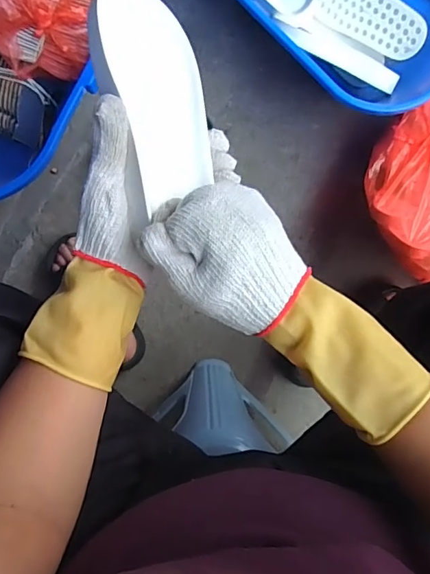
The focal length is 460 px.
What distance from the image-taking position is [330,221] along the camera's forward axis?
852 millimetres

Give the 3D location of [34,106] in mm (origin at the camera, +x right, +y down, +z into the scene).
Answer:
(-277, -276, 699)

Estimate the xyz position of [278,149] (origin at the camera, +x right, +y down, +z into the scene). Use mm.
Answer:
(122, -263, 876)

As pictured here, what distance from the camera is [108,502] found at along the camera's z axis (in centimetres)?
38.8

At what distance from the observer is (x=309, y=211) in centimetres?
86.5

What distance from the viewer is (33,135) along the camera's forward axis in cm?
71.9

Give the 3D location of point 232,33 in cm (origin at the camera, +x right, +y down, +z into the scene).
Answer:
(3.5, -49.9, 90.1)

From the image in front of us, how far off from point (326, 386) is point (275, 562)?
0.13m

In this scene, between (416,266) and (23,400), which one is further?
(416,266)

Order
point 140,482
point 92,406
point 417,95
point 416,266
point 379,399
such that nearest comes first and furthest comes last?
1. point 379,399
2. point 92,406
3. point 140,482
4. point 416,266
5. point 417,95

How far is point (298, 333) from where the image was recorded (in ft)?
1.14

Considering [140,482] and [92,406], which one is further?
[140,482]

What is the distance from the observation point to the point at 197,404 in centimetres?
66.1

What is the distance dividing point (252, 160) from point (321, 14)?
28.9 centimetres

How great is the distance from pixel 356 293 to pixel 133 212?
0.56m

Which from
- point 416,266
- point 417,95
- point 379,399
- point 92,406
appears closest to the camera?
point 379,399

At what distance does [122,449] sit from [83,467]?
0.07 meters

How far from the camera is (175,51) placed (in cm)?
41.9

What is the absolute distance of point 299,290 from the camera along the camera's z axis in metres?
0.35

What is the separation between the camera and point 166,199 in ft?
1.29

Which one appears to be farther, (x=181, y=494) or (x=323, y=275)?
(x=323, y=275)

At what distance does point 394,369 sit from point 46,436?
0.26 metres

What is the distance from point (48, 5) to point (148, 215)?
0.42 meters
